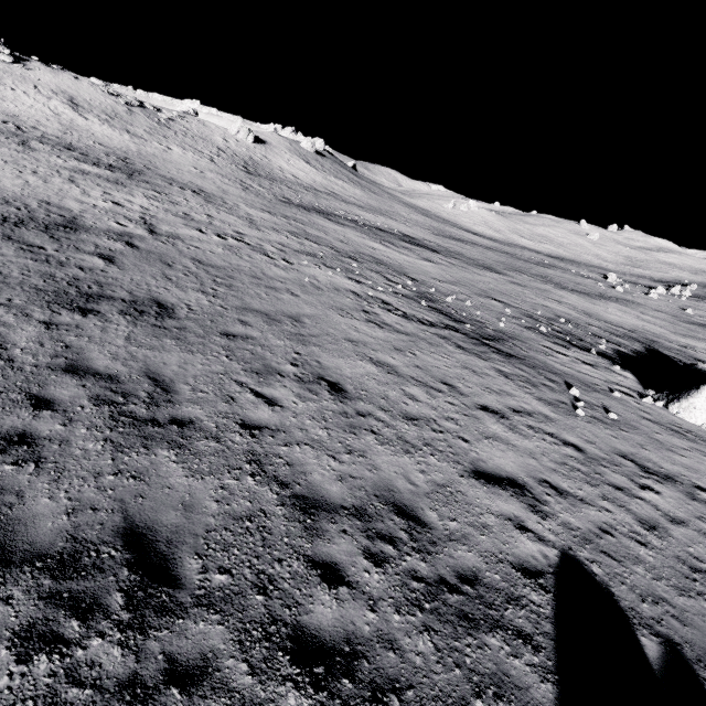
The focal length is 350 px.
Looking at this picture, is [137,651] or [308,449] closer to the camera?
[137,651]

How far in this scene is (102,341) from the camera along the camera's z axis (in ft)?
27.9

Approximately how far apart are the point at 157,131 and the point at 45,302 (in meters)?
46.3

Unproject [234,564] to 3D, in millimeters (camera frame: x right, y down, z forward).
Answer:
(-1625, 2894, 4836)

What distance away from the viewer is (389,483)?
278 inches

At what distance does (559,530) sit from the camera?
726 centimetres

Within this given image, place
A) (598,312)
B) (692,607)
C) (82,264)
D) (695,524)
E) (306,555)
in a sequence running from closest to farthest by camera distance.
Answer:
(306,555) → (692,607) → (695,524) → (82,264) → (598,312)

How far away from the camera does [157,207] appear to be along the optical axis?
2053cm

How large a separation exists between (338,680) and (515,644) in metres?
2.65

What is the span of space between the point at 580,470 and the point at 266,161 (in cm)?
5877

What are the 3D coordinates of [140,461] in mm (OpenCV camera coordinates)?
(-3520, 1801, 5852)

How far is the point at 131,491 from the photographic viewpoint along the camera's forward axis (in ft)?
17.5

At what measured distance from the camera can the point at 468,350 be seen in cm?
1471

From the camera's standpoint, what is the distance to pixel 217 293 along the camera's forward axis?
12.9 m

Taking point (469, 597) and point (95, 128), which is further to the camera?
point (95, 128)

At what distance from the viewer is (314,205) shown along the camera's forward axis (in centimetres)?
4091

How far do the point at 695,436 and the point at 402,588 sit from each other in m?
14.6

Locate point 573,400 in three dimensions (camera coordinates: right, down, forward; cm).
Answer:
(814, 177, 1305)

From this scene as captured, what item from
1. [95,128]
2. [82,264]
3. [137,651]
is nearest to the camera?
[137,651]

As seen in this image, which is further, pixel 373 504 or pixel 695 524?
pixel 695 524

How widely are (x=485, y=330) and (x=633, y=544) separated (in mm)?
11620

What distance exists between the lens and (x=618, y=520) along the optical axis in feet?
26.3

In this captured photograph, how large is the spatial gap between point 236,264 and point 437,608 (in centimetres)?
1505
